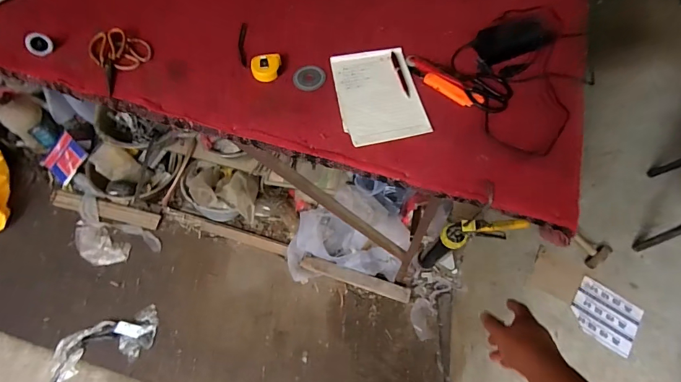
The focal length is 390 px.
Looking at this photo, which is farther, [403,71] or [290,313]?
[290,313]

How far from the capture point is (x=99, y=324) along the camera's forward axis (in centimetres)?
146.7

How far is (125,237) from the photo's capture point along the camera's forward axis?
5.372ft

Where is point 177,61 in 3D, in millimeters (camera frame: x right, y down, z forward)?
(-414, -329, 985)

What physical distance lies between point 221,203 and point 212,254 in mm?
257

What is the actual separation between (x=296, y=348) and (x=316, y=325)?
0.364ft

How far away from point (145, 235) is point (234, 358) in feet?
2.119

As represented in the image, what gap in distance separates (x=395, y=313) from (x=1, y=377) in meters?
1.466

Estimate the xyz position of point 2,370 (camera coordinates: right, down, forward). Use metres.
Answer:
(-1.238, 0.659, 1.423)

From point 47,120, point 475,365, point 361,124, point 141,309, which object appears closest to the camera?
point 361,124

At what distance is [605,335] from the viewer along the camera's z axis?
146.2 cm

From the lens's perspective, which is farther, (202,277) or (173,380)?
(202,277)

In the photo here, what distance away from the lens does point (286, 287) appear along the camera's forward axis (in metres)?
1.538

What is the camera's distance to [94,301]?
4.977 feet

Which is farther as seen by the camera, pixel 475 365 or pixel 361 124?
pixel 475 365

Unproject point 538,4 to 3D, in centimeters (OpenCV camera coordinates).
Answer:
(53.2, -50.1, 104.2)

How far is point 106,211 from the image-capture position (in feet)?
5.494

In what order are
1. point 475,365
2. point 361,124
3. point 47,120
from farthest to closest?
point 47,120, point 475,365, point 361,124

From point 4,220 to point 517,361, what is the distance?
202.9 centimetres

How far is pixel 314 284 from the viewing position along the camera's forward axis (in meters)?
1.548

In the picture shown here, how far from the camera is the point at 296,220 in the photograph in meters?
1.613

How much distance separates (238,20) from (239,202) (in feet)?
2.133

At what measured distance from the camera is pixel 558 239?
0.799m
